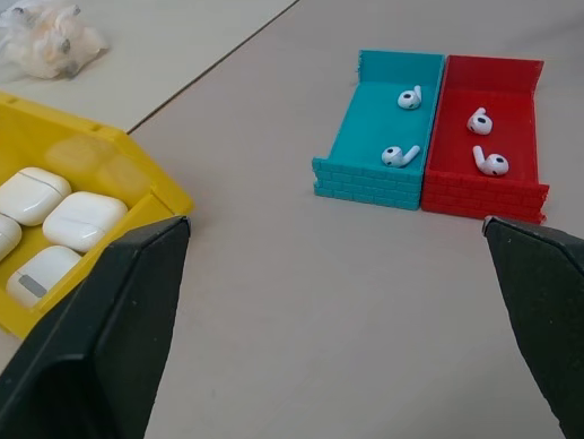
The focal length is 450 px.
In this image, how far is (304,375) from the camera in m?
0.224

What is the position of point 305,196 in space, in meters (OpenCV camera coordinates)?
(0.009, -0.016, 0.306)

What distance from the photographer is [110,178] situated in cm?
28.6

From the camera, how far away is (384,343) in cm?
22.9

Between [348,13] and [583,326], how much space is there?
0.481 m

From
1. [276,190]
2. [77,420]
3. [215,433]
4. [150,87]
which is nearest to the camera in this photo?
[77,420]

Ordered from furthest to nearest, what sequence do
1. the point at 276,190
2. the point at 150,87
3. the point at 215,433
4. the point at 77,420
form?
the point at 150,87
the point at 276,190
the point at 215,433
the point at 77,420

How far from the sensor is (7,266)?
29.0 cm

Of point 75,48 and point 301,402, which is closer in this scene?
point 301,402

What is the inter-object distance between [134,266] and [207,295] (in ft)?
0.646

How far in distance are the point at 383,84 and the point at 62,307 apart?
13.95 inches

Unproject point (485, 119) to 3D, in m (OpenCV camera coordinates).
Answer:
(0.139, -0.072, 0.316)

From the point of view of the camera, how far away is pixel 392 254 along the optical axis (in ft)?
0.872

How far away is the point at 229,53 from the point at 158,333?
42.3 cm

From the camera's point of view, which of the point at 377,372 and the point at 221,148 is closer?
the point at 377,372

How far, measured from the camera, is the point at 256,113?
1.238ft

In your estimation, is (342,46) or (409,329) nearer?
(409,329)

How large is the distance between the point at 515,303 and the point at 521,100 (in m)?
0.311

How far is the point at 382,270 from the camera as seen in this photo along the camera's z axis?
259 millimetres

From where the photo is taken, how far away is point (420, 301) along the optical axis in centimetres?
24.2

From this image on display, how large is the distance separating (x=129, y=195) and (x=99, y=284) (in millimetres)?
234

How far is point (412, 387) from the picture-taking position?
21.2 cm

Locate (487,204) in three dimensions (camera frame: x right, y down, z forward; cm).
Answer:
(11.8, -0.9, 26.6)
